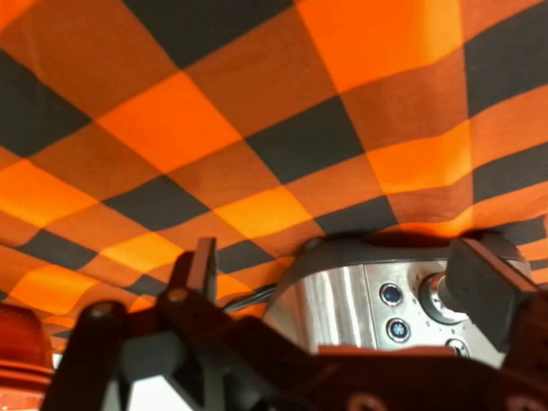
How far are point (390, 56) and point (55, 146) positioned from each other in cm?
12.7

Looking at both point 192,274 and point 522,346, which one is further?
point 192,274

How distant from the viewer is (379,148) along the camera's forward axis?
0.584 feet

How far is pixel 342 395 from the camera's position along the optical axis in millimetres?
75

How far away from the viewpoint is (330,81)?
14.2 centimetres

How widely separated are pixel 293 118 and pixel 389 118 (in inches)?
1.44

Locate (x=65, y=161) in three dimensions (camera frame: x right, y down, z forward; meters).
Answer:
(-0.085, -0.018, 0.167)

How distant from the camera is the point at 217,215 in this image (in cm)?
21.8

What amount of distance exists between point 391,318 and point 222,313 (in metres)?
0.133

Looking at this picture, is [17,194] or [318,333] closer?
[17,194]

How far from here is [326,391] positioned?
0.076 meters

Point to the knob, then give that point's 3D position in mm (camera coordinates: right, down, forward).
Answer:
(435, 303), at (80, 49, 214)

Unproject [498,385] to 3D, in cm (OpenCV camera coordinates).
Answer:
(4.2, 3.4, 8.1)

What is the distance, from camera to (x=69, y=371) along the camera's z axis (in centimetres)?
8.5

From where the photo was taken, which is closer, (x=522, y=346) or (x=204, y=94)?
(x=522, y=346)

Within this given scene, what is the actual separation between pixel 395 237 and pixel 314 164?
95 mm

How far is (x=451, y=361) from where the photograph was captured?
3.82 inches

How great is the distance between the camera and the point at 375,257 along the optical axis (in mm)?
225
